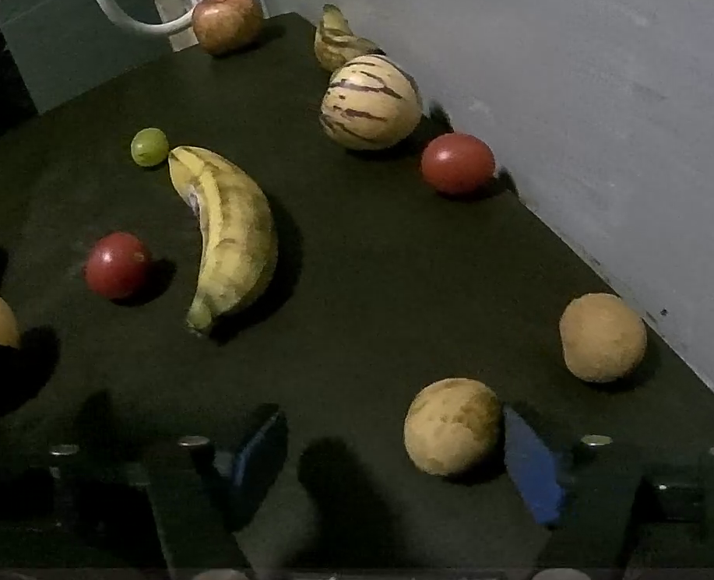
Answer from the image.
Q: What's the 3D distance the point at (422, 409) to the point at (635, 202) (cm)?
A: About 10.1 centimeters
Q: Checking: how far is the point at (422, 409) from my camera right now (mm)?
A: About 144 millimeters
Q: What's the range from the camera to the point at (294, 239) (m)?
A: About 0.266 meters
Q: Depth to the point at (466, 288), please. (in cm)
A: About 21.9 centimeters
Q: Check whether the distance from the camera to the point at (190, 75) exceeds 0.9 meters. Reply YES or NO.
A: NO
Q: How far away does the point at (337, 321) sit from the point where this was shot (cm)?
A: About 22.2 centimeters
